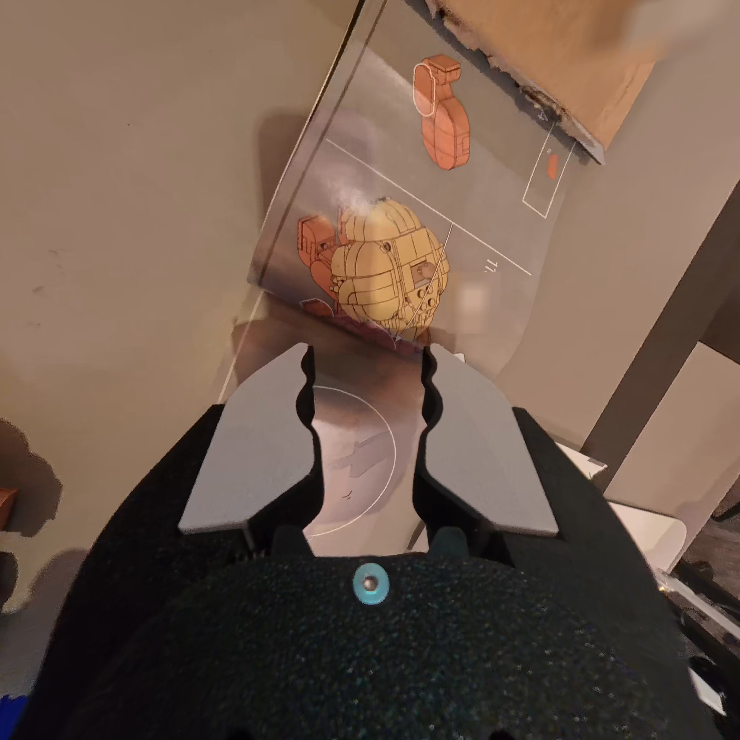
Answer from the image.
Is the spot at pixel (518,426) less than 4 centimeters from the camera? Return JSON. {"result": false}
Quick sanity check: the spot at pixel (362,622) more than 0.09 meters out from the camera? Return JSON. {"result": false}
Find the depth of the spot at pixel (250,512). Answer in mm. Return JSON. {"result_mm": 64}
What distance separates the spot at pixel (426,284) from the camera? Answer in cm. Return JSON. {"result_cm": 13.8}
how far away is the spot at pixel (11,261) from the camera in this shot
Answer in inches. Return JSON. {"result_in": 5.3}
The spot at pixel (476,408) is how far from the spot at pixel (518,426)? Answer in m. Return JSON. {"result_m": 0.012}
